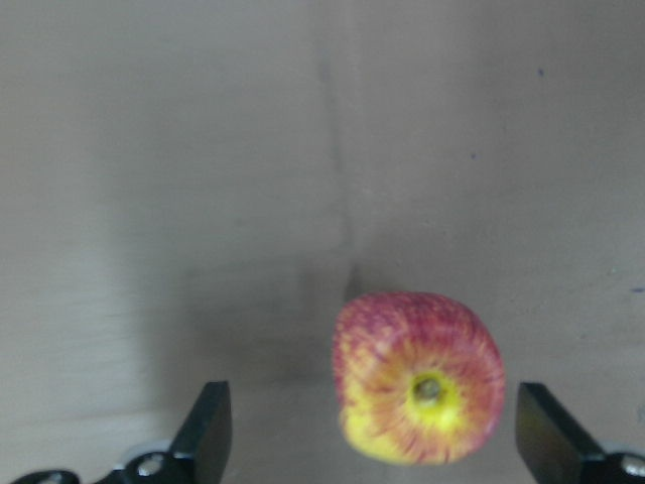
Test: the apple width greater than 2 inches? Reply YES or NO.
YES.
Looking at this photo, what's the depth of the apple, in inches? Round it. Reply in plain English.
Depth: 7 inches.
